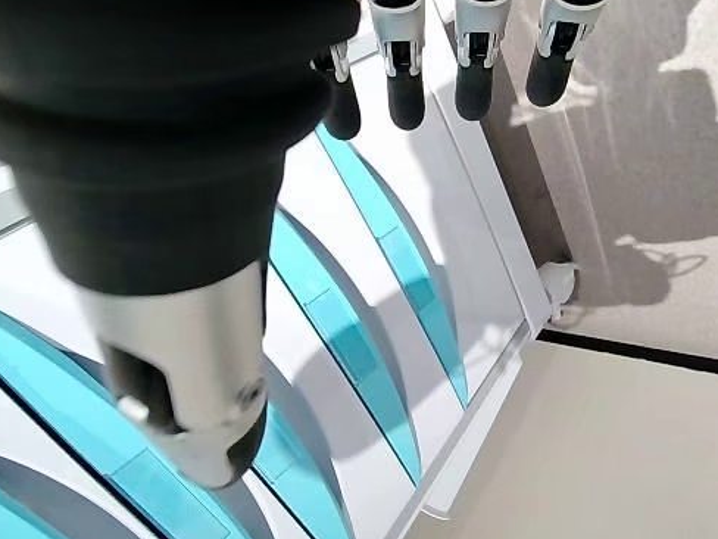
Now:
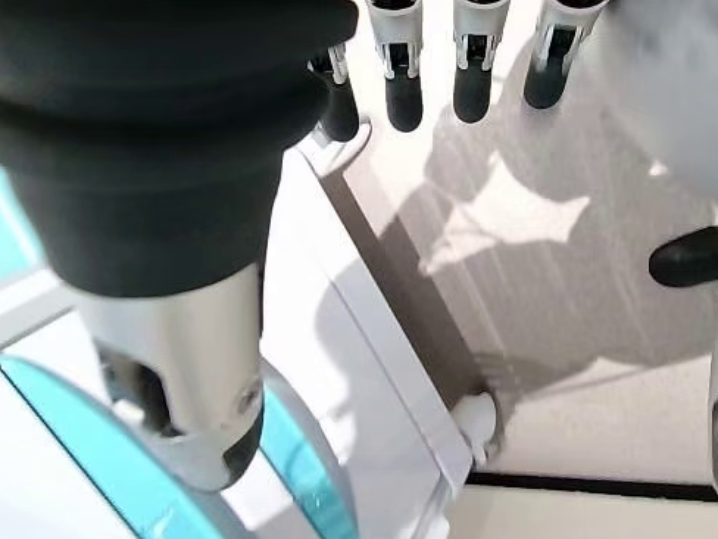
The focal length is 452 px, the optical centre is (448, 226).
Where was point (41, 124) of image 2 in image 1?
on the gripper
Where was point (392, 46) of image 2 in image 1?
on the gripper
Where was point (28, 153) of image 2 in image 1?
on the gripper
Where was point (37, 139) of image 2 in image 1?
on the gripper
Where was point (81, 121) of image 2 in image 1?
on the gripper
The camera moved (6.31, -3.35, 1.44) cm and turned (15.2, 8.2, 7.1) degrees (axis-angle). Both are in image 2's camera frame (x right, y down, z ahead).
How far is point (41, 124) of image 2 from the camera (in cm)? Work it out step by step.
In image 1: it moves with the camera, so can't triangulate
Estimated depth ≈ 4.0 cm
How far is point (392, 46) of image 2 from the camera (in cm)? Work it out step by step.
In image 1: it moves with the camera, so can't triangulate
Estimated depth ≈ 15.5 cm
